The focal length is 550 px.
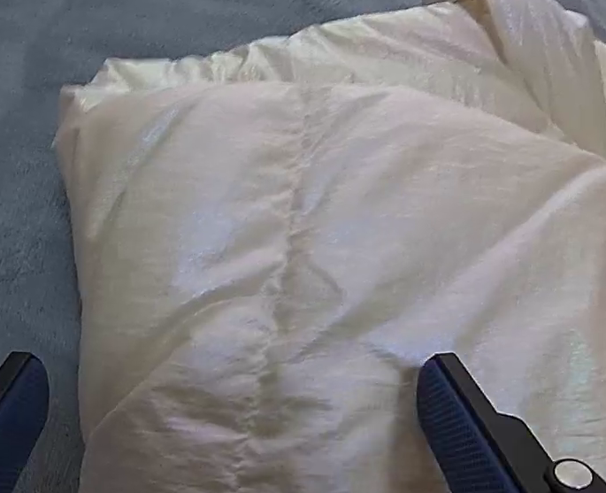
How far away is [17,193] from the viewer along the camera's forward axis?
0.201 metres

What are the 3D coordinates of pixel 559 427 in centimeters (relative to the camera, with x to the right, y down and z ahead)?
(6.9, 4.7, 12.7)

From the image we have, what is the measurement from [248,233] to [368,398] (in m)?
0.050

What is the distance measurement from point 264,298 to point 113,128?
6.9 centimetres

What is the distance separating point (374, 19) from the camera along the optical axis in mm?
240

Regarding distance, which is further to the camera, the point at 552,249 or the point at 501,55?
the point at 501,55

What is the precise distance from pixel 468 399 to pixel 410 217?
0.059m

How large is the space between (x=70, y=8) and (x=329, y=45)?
150mm

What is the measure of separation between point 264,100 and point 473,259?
7.6 cm

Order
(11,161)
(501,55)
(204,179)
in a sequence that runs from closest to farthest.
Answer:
(204,179) → (11,161) → (501,55)

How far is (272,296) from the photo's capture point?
129mm

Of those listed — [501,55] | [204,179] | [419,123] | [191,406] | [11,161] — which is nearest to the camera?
[191,406]

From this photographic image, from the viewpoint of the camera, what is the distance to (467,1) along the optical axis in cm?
24.6

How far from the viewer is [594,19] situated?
0.407 metres

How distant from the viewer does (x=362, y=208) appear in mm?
145

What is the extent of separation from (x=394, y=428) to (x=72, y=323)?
0.121 metres

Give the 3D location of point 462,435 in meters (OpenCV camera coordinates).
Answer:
(0.032, 0.036, 0.098)

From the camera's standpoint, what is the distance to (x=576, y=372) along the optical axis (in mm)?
136

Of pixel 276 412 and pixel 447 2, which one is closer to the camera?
pixel 276 412

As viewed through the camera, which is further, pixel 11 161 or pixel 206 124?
pixel 11 161

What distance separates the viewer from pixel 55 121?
223mm

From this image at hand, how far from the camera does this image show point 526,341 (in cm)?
13.8

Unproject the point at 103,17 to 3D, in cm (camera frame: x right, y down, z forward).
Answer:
(-10.6, -12.5, 26.4)
